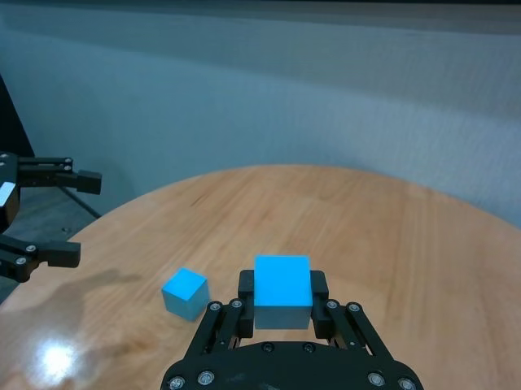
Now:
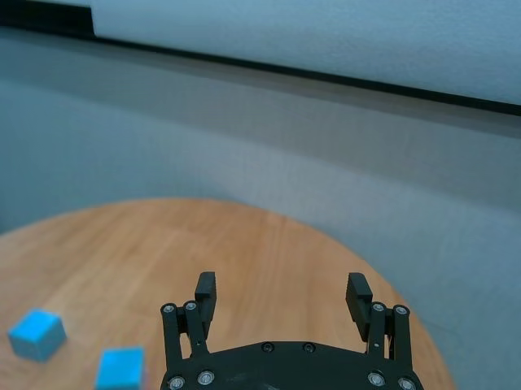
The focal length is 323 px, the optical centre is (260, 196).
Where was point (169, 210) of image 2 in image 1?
[297, 177]
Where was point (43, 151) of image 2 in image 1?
[169, 119]
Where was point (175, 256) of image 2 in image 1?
[310, 226]
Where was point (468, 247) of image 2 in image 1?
out of view
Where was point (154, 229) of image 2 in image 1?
[283, 196]
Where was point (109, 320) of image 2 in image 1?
hidden
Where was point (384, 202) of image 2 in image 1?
out of view
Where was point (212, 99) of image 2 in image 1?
[349, 51]
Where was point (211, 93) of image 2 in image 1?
[349, 44]
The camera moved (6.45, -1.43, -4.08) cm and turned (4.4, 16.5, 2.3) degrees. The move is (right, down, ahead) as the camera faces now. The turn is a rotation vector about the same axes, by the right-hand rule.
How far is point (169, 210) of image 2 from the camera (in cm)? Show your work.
Same point in image 1: (297, 177)
Lens distortion: small
Corrected for the turn = (297, 177) rotated by (-4.4, -16.5, -2.3) degrees = (203, 202)
Disparity in x = 203 − 169 = 34 px
Pixels from centre = 203 − 260 = -57 px
Depth = (focal length × move right − pixels from centre × move ahead) / disparity = (323 × 6.45 − (-57) × (-4.08)) / 34 = (2083.35 − 232.56) / 34 = 1850.79 / 34 = 54.4 cm
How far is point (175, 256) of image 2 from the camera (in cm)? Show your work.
Same point in image 1: (310, 226)
Lens distortion: small
Corrected for the turn = (310, 226) rotated by (-4.4, -16.5, -2.3) degrees = (218, 251)
Disparity in x = 218 − 175 = 43 px
Pixels from centre = 218 − 260 = -42 px
Depth = (focal length × move right − pixels from centre × move ahead) / disparity = (323 × 6.45 − (-42) × (-4.08)) / 43 = (2083.35 − 171.36) / 43 = 1911.99 / 43 = 44.5 cm
